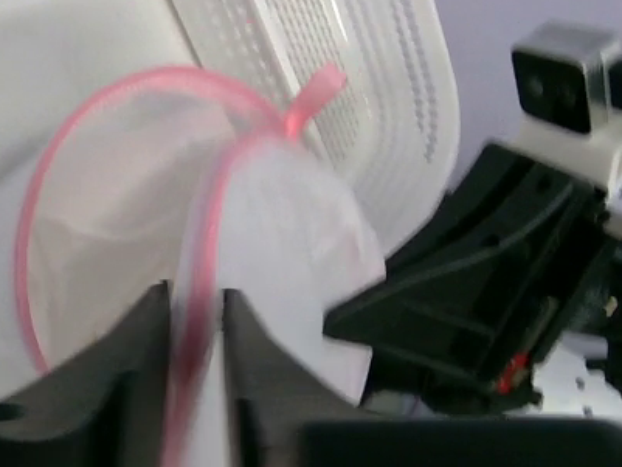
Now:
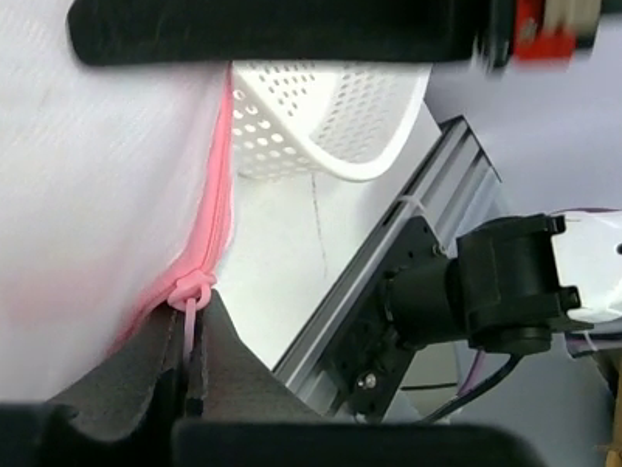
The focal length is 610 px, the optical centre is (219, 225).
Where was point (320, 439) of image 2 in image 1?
on the gripper
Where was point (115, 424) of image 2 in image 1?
on the gripper
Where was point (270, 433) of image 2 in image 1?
on the gripper
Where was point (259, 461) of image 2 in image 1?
on the gripper
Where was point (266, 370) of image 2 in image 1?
on the gripper
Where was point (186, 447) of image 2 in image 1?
on the gripper
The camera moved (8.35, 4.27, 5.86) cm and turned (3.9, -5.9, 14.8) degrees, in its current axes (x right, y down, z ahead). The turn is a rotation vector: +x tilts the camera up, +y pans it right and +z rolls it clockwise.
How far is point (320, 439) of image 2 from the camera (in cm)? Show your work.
Match in image 1: it moves with the camera, so can't triangulate
Estimated depth ≈ 3.2 cm
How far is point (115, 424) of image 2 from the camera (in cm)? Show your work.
Match in image 1: it moves with the camera, so can't triangulate
Estimated depth ≈ 7.0 cm
